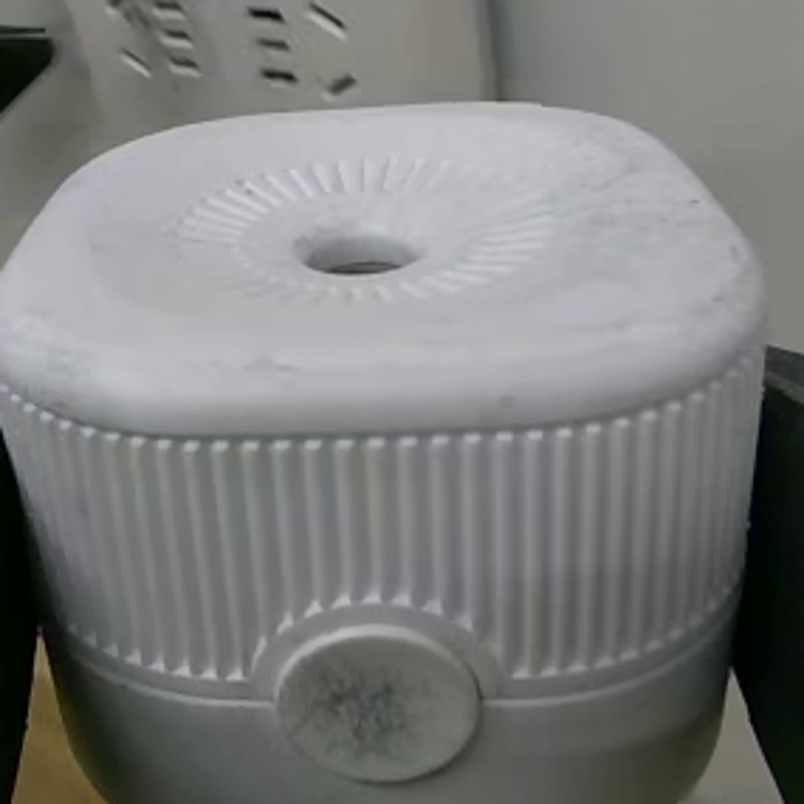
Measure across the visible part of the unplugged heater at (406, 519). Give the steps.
Physical span ≈ 4.9 cm
Opposite edges: (26, 519), (748, 519)
Apparent span = 748 − 26 = 722 px
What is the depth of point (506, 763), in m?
0.071
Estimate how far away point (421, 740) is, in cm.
6.9
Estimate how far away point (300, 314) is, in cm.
7.1
